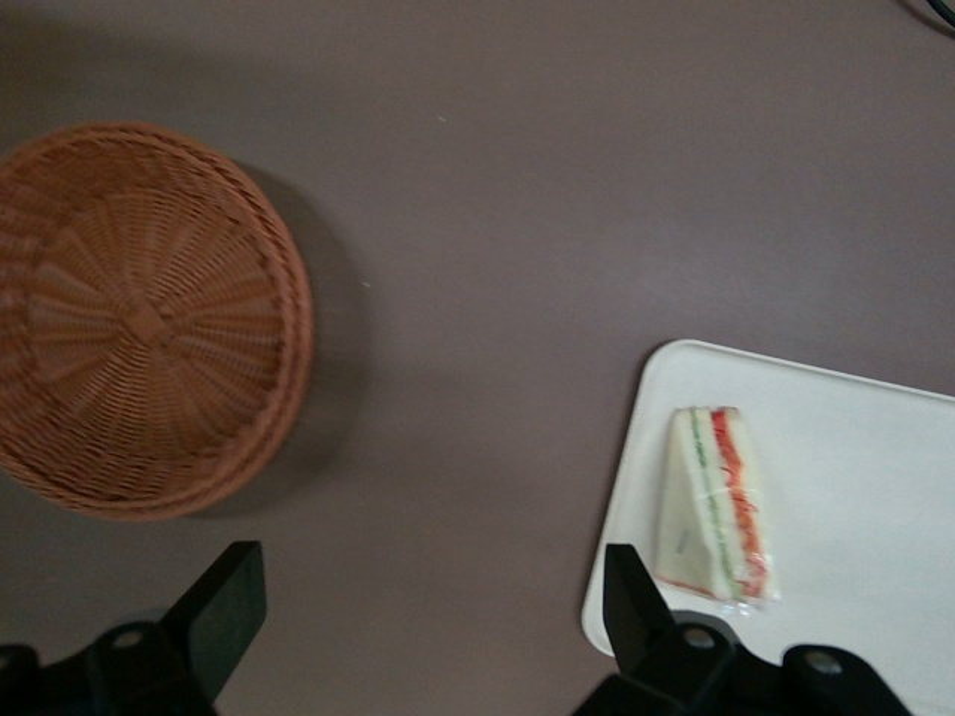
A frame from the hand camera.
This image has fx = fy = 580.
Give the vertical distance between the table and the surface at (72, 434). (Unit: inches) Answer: 0.6
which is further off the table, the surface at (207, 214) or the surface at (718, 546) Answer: surface at (718, 546)
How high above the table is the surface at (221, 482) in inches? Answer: 2.2
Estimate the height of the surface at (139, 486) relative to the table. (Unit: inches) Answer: 1.4
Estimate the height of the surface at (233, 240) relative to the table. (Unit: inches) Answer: 0.6
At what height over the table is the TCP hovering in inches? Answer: 11.8
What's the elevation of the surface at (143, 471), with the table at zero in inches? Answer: 1.0
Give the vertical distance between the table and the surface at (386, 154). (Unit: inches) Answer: 0.0
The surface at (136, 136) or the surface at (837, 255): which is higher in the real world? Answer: surface at (136, 136)
